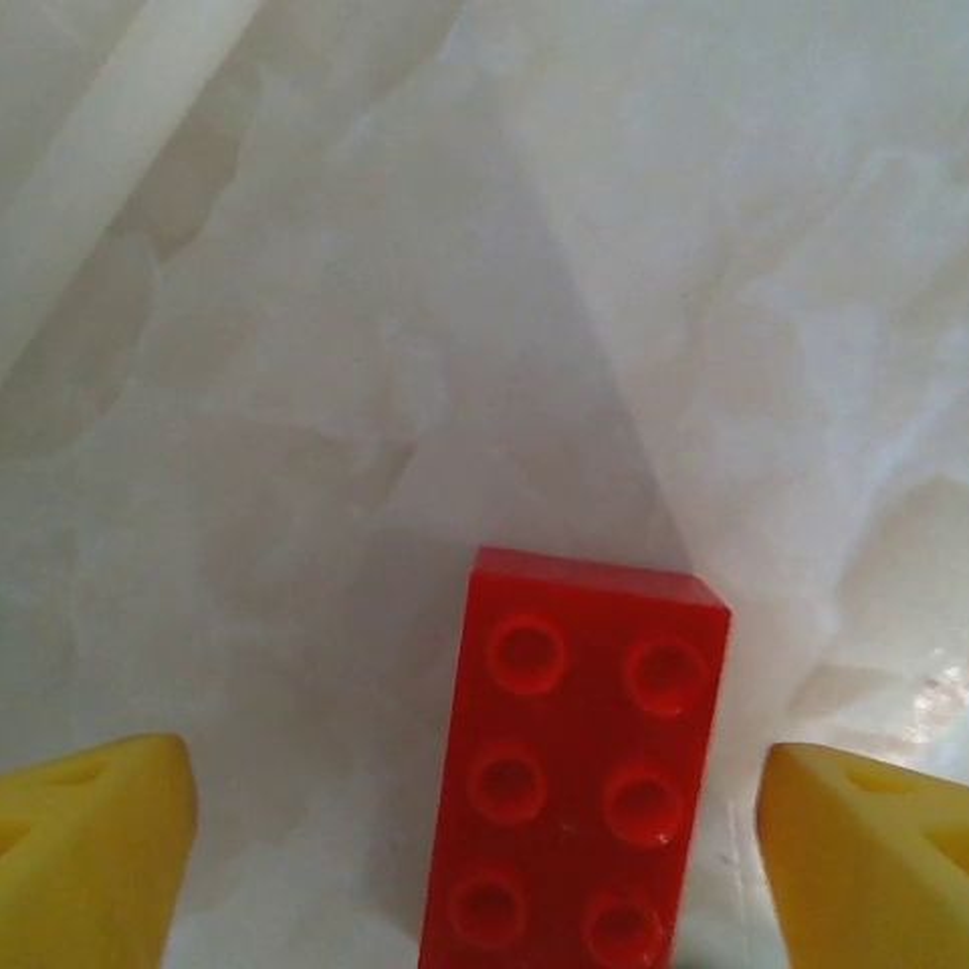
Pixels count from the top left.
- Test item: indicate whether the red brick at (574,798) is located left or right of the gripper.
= right
